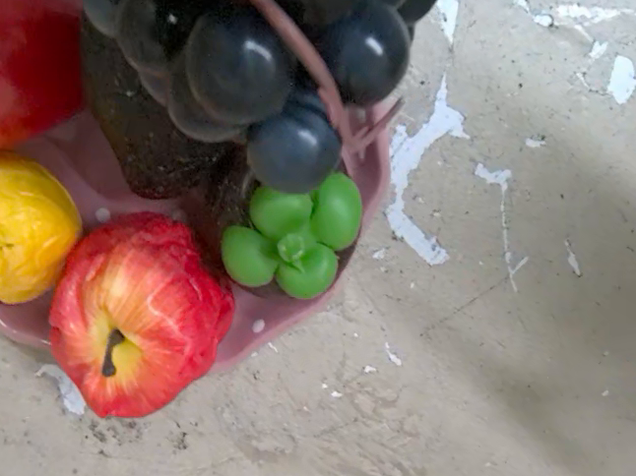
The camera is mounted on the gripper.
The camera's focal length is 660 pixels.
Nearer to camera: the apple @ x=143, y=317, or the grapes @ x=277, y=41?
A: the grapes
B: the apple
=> A
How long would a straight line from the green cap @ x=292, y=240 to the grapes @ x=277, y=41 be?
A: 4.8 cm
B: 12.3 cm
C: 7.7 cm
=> B
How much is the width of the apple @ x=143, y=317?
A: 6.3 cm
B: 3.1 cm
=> A
